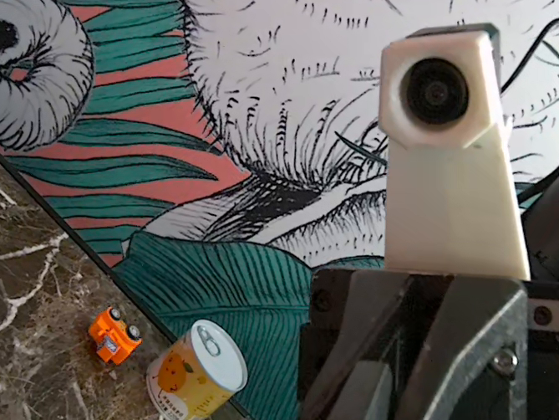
Find the distance between the spot at pixel (35, 182) and the spot at pixel (292, 234). (in cm) Tell me briefly.
=> About 31.3 cm apart.
Find out if the spot at pixel (38, 321) is farther than 100 cm from the camera
=> no
Tell me the distance from the camera to the spot at pixel (353, 242). (in cm) Answer in a sentence.
=> It's 66.4 cm away.
how far is it the spot at pixel (38, 321) to the spot at pixel (353, 242)
(in cm) Tell me briefly.
=> Around 33.9 cm, point to point.
which is nearer, the spot at pixel (88, 101) or the spot at pixel (20, 252)
Answer in a sentence.
=> The spot at pixel (20, 252) is nearer the lens.
which one is more distant the spot at pixel (35, 182) or the spot at pixel (387, 286)
Tell me briefly.
=> Probably the spot at pixel (35, 182).
